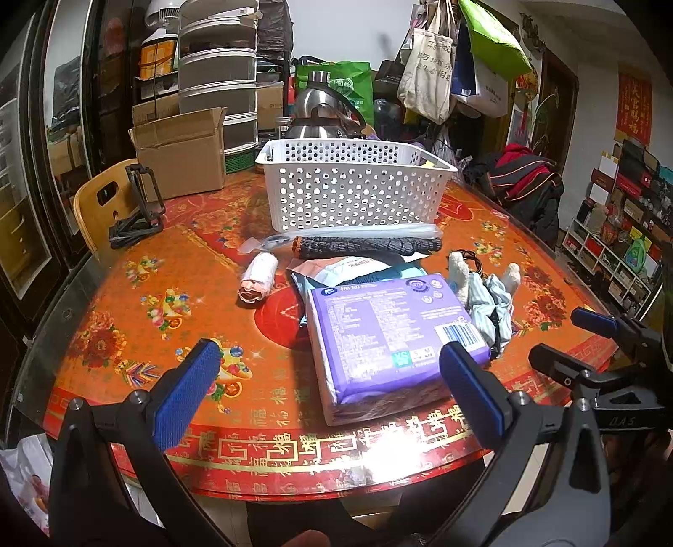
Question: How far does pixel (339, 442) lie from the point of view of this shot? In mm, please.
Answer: 170

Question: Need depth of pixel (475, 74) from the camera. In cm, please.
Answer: 61.5

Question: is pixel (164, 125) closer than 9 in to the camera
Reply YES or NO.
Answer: NO

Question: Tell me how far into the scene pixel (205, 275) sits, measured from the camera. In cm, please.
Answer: 32.2

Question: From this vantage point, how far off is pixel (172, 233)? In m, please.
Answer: 0.405

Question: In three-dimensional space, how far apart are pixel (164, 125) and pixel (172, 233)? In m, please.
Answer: 0.257

